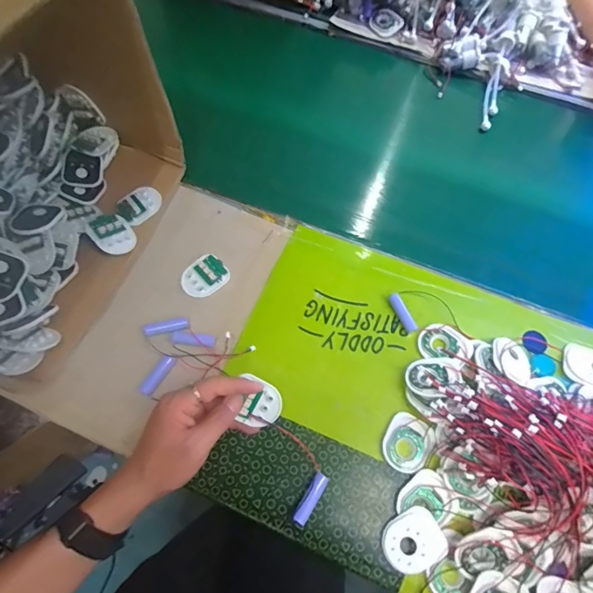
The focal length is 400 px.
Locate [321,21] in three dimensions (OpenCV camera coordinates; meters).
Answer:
(0.045, -0.497, 0.731)

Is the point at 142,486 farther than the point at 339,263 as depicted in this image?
No

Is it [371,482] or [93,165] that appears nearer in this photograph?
[371,482]

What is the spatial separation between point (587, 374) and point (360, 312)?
26.2cm

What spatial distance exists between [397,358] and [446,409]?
0.255ft

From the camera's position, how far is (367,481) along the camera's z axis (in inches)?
16.53

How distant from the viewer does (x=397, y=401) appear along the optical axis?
0.450 metres

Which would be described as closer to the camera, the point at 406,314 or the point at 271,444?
the point at 271,444

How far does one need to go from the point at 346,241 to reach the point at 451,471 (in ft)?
0.965

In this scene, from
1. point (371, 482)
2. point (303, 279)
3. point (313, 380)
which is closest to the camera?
point (371, 482)

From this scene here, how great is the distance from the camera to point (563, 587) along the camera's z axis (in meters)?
0.356

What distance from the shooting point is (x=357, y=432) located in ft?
1.433

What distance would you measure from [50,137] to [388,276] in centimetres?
47.8

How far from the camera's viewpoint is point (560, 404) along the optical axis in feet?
1.255

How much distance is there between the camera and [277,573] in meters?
0.484

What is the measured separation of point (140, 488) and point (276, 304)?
0.788ft

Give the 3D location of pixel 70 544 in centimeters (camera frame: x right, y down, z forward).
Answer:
(-19.9, 21.9, 35.6)

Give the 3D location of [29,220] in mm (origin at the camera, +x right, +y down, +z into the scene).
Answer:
(-332, -94, 502)

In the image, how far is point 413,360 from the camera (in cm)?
46.7

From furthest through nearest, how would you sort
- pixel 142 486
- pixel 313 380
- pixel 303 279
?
pixel 303 279 > pixel 313 380 > pixel 142 486

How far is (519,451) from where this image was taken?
1.192ft

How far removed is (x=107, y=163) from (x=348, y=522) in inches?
21.20

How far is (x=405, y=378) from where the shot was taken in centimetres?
45.1
